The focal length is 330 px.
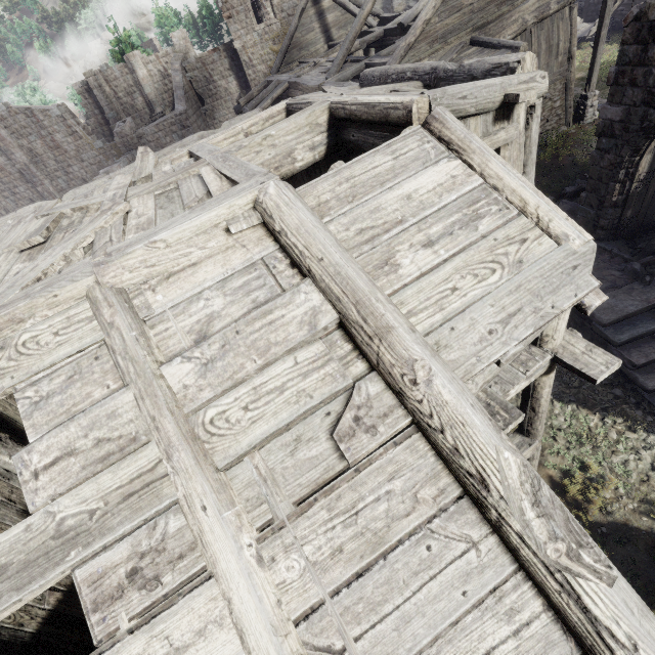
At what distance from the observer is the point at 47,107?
1003 inches

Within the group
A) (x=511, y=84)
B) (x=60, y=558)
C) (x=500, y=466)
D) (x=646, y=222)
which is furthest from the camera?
(x=646, y=222)

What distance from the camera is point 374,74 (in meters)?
7.67

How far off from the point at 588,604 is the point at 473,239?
3196 mm

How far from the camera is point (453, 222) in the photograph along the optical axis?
376 centimetres

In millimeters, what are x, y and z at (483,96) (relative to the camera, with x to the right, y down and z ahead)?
(2225, -3289, 4668)

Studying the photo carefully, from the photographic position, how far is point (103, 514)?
278 centimetres

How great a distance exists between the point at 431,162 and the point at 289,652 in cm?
497

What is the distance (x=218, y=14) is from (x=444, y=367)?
94.6m

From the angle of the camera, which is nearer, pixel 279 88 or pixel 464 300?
pixel 464 300

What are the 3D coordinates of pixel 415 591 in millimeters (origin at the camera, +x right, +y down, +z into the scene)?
(670, 2016, 2506)

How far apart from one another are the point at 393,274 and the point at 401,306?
380mm

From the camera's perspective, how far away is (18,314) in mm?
3299

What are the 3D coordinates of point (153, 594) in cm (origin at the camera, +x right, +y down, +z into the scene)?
(-138, 211, 259)

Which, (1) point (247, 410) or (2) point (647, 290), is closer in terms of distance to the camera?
(1) point (247, 410)

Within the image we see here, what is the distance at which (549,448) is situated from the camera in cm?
859

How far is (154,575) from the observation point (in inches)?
104

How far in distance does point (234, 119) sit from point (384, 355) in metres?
9.15

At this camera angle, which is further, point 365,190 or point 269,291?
point 365,190

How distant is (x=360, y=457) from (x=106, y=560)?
88.1 inches

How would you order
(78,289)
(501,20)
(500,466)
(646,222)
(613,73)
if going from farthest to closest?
1. (501,20)
2. (646,222)
3. (613,73)
4. (78,289)
5. (500,466)

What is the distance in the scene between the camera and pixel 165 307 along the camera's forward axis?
3.46 metres

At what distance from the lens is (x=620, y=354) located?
874 centimetres
